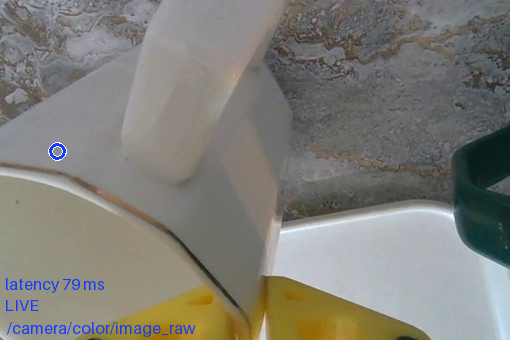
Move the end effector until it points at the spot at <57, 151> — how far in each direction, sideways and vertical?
Left by 0.035 metres, up by 0.042 metres.
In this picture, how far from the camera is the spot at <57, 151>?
0.070 metres.
